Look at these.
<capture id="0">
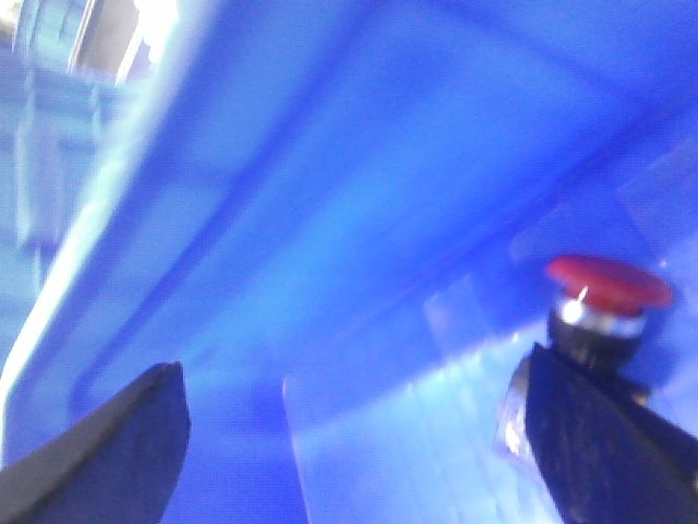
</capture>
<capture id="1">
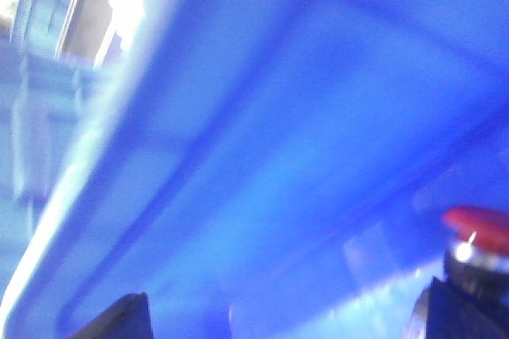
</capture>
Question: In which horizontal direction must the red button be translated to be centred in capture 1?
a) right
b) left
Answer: b

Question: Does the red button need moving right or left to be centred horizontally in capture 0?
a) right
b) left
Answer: b

